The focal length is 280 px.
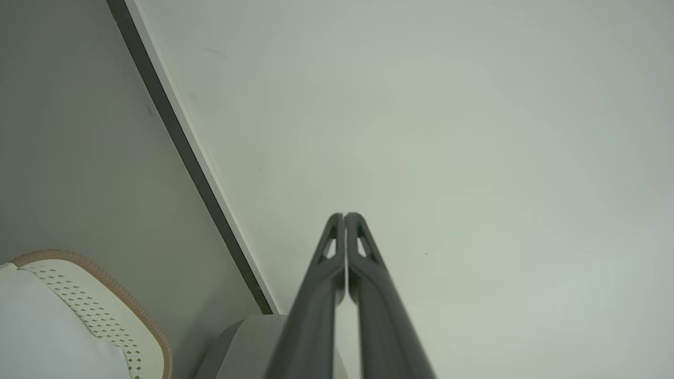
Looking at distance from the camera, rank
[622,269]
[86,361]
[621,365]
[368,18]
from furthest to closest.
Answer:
[621,365] > [622,269] > [368,18] > [86,361]

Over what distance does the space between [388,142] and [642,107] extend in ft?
1.77

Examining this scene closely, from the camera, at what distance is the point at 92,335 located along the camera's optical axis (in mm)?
407

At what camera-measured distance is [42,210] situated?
15.84 inches

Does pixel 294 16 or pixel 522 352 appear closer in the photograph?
pixel 294 16

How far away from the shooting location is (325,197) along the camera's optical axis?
2.403 ft

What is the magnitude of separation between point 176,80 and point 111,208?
311 millimetres

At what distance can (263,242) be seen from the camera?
2.721 ft

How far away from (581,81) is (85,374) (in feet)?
3.33

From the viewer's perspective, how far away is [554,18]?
19.60 inches

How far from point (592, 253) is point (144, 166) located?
116.7 centimetres

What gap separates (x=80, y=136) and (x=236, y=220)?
15.91 inches

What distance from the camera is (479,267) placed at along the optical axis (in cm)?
79.2

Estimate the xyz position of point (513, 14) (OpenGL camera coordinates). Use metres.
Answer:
(0.327, 0.325, -0.503)

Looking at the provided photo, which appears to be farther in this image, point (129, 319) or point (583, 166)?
point (583, 166)

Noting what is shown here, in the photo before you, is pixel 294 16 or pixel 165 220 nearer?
pixel 294 16

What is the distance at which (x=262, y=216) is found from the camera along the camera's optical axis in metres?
0.78

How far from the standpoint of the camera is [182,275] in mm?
662

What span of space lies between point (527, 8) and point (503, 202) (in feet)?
1.38

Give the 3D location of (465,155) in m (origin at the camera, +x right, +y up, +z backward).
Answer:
(0.301, 0.078, -0.641)

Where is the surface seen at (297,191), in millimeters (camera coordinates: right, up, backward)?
(-105, -6, -731)

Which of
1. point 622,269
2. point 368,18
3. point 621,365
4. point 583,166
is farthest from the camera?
point 621,365

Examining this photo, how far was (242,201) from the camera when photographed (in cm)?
76.6
